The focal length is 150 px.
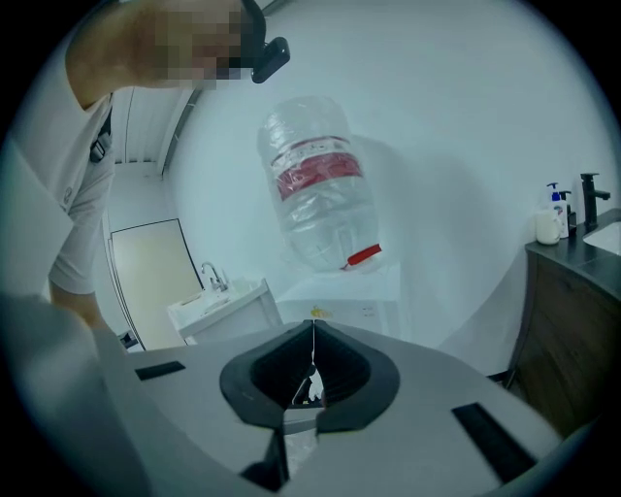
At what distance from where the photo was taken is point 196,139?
0.957 m

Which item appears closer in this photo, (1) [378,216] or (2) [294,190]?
(2) [294,190]

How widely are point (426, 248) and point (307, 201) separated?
15.30 inches

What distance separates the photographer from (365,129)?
0.388 metres

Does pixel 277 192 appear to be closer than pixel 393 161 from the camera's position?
Yes

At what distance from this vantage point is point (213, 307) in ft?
2.035

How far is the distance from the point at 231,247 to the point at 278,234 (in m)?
0.464

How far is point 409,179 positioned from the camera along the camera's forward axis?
1.202ft

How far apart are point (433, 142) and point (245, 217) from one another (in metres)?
0.885

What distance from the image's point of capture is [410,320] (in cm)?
44.8

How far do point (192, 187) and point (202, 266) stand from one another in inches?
31.91

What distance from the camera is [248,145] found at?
0.650m

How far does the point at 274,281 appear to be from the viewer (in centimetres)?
77.0

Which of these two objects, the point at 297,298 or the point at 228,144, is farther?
the point at 228,144

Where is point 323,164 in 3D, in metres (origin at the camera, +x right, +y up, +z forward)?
(0.023, 0.166, 0.268)

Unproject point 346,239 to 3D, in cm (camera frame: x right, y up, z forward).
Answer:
(7.1, 1.7, 29.0)

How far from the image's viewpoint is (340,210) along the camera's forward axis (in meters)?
0.277
